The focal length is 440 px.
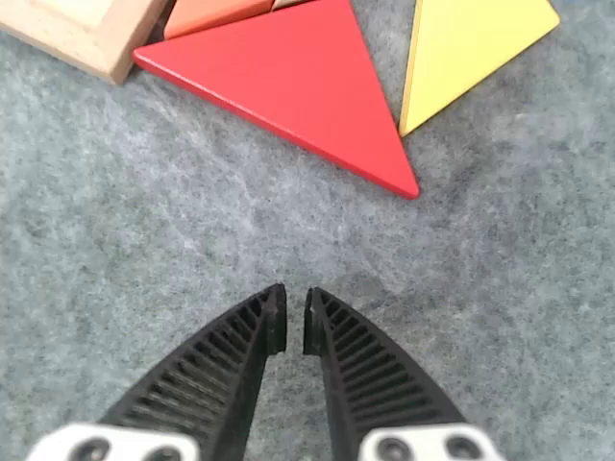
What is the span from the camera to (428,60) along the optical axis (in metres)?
0.141

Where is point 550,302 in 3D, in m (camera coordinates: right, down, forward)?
(0.081, 0.025, 0.144)

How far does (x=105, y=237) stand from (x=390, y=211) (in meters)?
0.087

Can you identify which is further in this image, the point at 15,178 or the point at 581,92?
the point at 581,92

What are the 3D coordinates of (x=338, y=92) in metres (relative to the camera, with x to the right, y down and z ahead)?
(0.011, -0.039, 0.130)

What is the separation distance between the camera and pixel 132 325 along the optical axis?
0.127 meters

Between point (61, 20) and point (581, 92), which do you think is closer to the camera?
point (61, 20)

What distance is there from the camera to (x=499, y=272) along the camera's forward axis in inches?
5.60

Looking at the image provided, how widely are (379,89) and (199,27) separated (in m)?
0.056

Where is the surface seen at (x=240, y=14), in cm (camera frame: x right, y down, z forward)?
(-1.8, -6.3, 13.1)

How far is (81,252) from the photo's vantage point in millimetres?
127

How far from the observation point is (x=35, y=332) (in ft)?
0.406

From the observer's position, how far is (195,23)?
12.8 centimetres

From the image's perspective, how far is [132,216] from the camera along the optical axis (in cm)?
12.9

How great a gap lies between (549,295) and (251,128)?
11.1cm

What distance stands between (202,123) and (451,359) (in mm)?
107

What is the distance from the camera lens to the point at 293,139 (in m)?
0.130

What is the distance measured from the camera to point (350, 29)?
13.2 cm

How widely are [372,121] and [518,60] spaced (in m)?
0.060

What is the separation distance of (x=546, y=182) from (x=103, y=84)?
0.144 metres

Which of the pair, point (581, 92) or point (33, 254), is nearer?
point (33, 254)
